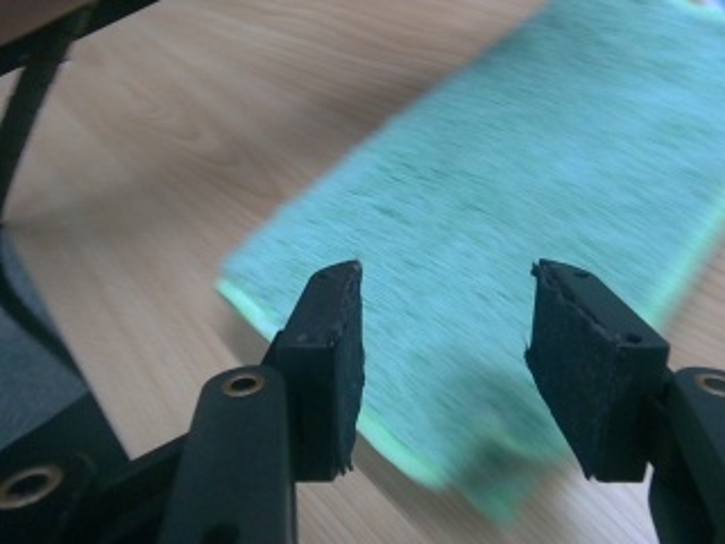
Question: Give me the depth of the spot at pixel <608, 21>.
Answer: I'd say 246 mm.

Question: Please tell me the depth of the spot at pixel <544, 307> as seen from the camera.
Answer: Estimated at 96 mm.

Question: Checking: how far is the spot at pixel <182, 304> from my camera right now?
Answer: Depth: 192 mm.

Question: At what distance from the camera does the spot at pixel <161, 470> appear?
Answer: 66 mm from the camera.

